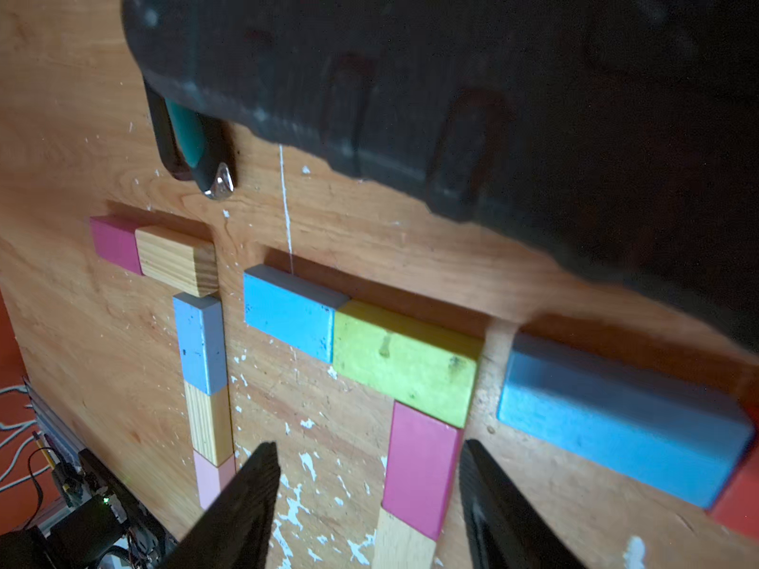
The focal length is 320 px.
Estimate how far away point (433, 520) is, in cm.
14.2
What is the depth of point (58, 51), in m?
0.231
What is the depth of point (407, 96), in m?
0.061
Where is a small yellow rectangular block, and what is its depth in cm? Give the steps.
Location: (176, 255)
Edge pixels: (169, 284), (185, 234)
Span in the image = sqrt((185 - 169)^2 + (284 - 234)^2) = 52 px
Physical span: about 3.4 cm
Distance = focal length * physical span / span in the image = 320 * 3.4 / 52 = 20.9 cm
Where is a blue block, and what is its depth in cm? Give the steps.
Location: (662, 429)
Edge pixels: (601, 464), (641, 370)
Span in the image = sqrt((641 - 601)^2 + (464 - 370)^2) = 102 px
Physical span: about 3.1 cm
Distance = focal length * physical span / span in the image = 320 * 3.1 / 102 = 9.7 cm
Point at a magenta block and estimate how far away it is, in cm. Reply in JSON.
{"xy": [112, 230], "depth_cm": 22.5}
